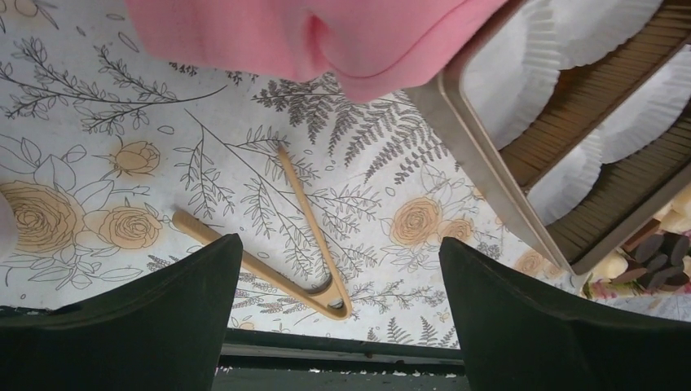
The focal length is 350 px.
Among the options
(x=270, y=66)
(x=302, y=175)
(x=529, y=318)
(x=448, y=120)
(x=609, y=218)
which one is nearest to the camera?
(x=529, y=318)

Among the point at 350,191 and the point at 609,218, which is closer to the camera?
the point at 350,191

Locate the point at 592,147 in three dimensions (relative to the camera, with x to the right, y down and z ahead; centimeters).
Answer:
(17.4, -3.6, 24.5)

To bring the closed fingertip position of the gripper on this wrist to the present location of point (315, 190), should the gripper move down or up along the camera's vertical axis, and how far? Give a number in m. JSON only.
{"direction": "up", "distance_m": 0.024}

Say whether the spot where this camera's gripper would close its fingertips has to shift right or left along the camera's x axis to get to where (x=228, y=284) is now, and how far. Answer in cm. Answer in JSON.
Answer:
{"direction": "left", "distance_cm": 4.3}

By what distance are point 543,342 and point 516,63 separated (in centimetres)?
18.7

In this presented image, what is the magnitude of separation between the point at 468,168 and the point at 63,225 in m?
0.226

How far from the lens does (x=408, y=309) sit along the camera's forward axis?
0.291 metres

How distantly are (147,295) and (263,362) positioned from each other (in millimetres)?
205

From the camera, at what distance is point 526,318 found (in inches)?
3.10

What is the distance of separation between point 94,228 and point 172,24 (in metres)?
0.114

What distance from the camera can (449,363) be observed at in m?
0.357

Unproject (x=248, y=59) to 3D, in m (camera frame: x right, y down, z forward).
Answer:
(-0.038, -0.055, 0.136)

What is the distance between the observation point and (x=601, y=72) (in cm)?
20.5

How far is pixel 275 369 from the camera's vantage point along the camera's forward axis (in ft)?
0.881

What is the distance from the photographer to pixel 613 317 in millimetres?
66

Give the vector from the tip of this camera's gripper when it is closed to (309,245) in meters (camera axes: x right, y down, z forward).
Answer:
(-0.022, 0.011, 0.077)

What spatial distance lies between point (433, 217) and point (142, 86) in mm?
191

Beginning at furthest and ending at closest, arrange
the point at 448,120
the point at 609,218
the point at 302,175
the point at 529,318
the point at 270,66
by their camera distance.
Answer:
the point at 609,218 > the point at 302,175 > the point at 448,120 > the point at 270,66 > the point at 529,318

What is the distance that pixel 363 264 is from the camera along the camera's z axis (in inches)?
9.82

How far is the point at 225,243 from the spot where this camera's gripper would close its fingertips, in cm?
4.7

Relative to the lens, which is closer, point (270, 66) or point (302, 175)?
point (270, 66)

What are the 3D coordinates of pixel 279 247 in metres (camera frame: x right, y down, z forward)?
(-0.043, 0.030, 0.219)

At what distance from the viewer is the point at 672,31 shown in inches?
7.67

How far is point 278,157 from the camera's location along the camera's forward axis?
19.1cm

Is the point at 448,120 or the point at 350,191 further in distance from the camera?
the point at 350,191

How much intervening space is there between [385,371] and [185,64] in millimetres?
293
